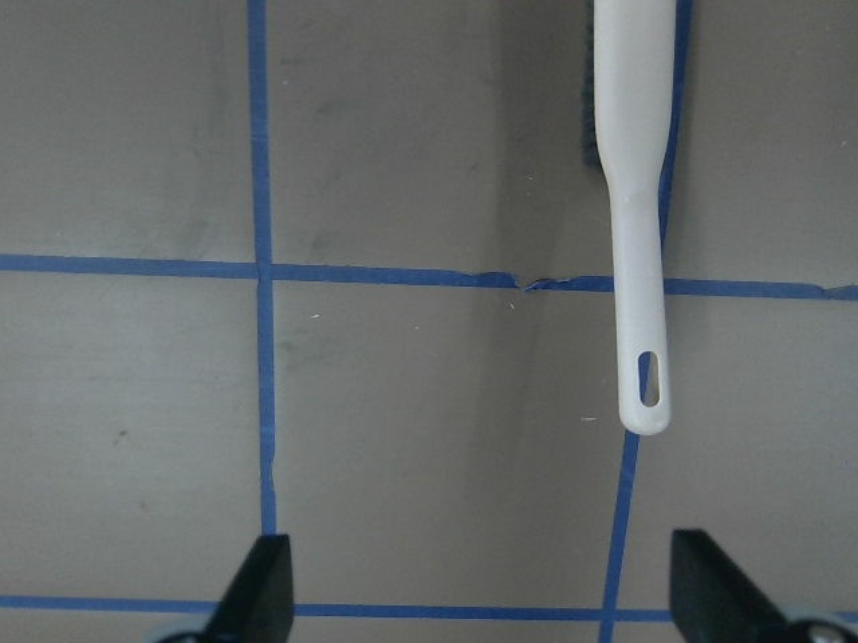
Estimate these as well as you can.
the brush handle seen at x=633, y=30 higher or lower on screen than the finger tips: Higher.
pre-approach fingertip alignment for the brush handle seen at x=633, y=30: Right by 8.4 cm and up by 18.5 cm.
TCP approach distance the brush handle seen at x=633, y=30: 15.3 cm.
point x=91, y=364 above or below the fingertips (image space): Above.
